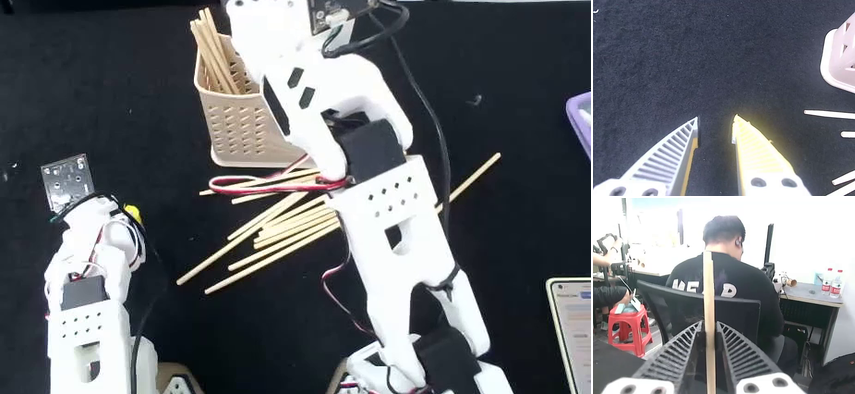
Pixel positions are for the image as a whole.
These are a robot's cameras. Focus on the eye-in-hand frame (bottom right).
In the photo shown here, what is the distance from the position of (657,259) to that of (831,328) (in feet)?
6.54

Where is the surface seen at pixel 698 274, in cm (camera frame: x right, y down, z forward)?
(-8.9, -7.4, 72.7)

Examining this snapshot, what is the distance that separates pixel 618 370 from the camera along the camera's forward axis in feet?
1.71

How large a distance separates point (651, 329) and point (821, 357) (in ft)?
5.41

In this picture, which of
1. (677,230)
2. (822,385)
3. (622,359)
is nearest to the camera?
(622,359)

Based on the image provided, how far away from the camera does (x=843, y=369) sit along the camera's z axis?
110.5 centimetres

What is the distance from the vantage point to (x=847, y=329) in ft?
4.51

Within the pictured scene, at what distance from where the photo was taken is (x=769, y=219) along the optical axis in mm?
1647

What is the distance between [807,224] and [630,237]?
7.705 ft

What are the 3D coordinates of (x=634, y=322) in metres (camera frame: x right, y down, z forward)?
(-0.712, 0.240, 1.519)

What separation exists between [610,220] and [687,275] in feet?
7.61

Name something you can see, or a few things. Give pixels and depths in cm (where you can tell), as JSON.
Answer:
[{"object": "single chopstick", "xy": [708, 279]}, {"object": "red stool", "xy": [627, 329], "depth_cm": 175.8}]

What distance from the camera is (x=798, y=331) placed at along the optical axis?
158.3cm

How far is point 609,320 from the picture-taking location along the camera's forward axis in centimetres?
156.2

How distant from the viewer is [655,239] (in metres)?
2.47

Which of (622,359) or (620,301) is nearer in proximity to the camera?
(622,359)

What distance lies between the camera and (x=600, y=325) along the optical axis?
6.672 feet

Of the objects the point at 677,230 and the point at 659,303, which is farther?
the point at 677,230
